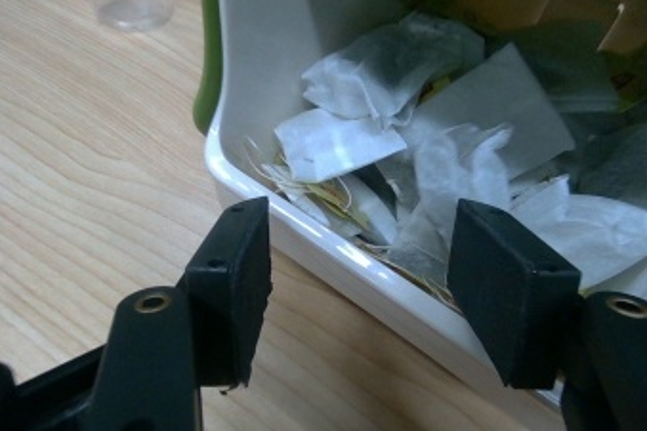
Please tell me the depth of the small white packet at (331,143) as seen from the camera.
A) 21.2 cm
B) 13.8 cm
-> B
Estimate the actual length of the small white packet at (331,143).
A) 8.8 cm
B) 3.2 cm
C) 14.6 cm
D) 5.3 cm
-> B
